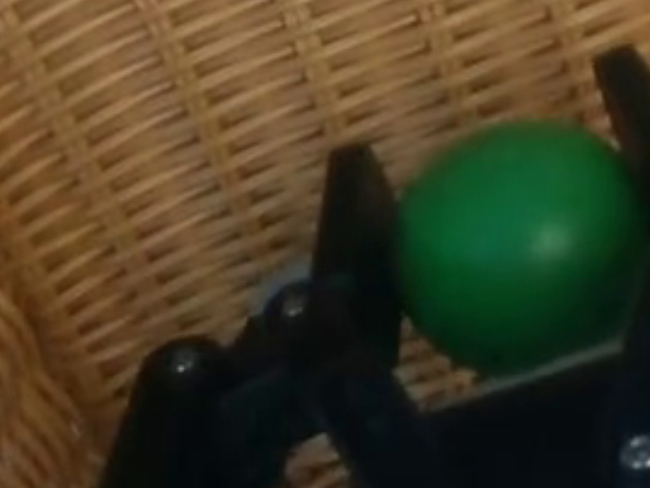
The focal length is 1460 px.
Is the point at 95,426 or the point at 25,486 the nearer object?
the point at 25,486

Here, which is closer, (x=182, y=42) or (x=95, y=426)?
(x=182, y=42)

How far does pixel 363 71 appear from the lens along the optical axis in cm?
29.3

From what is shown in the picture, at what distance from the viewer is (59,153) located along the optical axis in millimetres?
298

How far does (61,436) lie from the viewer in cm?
30.6

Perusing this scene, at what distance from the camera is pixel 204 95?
0.967 ft

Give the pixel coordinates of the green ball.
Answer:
(520,240)

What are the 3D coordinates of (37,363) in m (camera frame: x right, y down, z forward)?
(-0.060, 0.025, 0.306)

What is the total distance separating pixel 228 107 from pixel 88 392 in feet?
0.23

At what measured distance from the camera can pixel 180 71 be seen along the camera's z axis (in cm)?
29.3

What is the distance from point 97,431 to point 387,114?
9.3 cm

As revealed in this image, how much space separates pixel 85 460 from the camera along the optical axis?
31.1cm

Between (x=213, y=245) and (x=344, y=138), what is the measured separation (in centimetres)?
3.5

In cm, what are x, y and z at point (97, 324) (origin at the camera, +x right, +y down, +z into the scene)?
(-4.8, 1.7, 30.9)

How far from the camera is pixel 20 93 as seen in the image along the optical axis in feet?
0.97

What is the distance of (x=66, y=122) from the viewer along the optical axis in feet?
0.97
